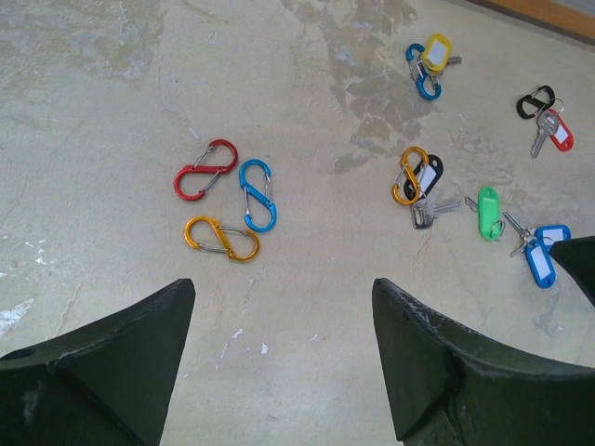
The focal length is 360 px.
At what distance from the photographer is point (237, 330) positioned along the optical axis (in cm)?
24.6

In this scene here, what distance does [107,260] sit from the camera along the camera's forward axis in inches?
8.84

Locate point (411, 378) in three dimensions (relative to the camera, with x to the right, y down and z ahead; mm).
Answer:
(30, 41, 97)

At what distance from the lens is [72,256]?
21.8cm

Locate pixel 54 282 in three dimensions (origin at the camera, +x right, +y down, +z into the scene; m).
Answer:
(-0.149, 0.033, 0.214)

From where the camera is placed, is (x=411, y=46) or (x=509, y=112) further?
(x=509, y=112)

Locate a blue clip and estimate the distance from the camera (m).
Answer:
(429, 91), 0.316 m

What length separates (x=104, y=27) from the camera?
0.24 metres

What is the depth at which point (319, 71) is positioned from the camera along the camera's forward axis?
0.930 feet

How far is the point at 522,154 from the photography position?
1.133 feet

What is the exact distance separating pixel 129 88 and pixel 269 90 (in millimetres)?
96

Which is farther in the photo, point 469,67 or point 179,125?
point 469,67

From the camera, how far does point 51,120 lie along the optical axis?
22.1 cm

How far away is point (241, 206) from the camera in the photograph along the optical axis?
25.4 centimetres

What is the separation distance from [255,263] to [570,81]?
0.38m

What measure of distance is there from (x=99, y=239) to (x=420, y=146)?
25.5cm

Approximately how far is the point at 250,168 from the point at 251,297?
0.298 feet

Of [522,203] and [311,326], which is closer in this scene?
[311,326]
